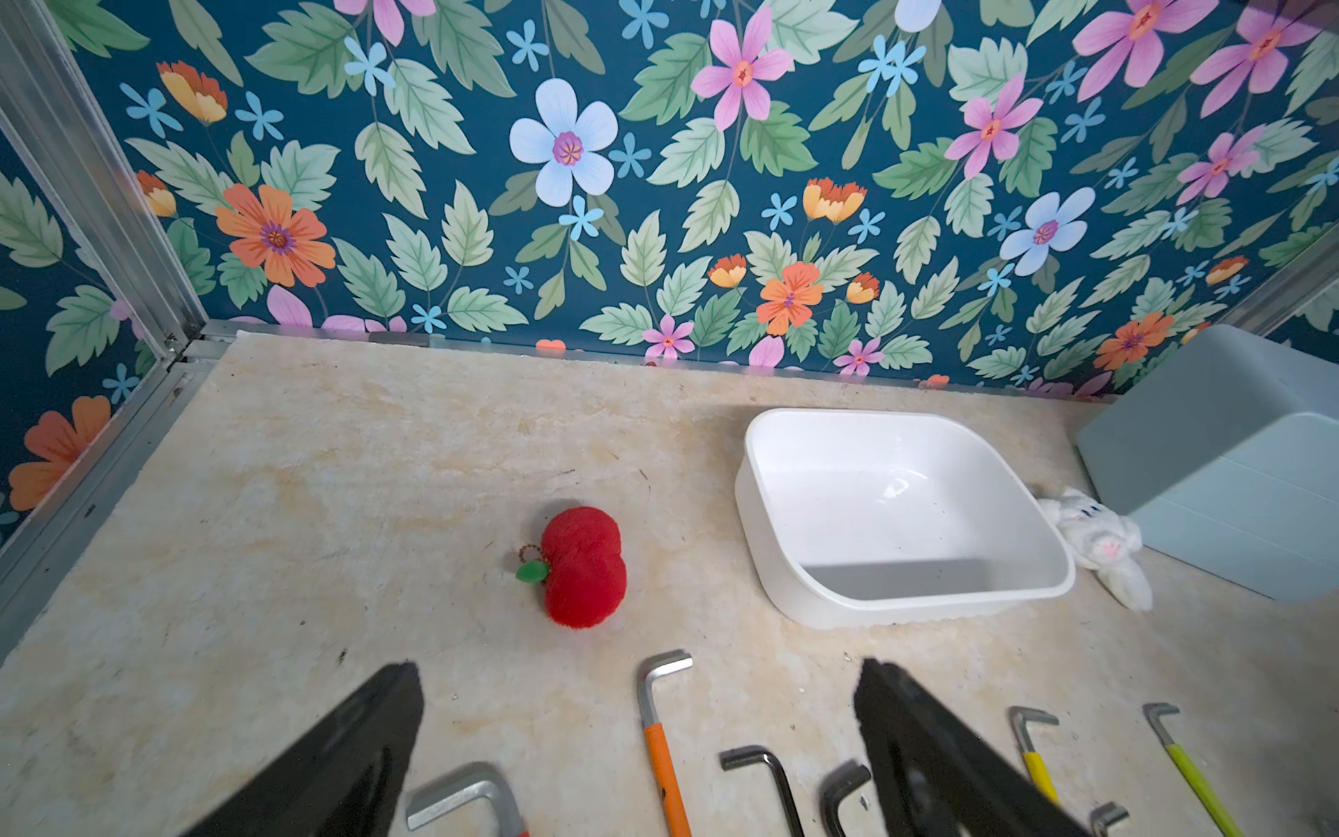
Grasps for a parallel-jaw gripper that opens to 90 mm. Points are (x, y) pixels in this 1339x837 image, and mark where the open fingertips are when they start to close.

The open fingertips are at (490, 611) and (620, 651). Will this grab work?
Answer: No

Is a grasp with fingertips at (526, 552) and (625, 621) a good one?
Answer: Yes

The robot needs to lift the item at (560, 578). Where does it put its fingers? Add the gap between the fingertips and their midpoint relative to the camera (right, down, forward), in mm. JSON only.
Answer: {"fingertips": [[530, 543], [639, 592]], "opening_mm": 85, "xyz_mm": [-47, 98, 335]}

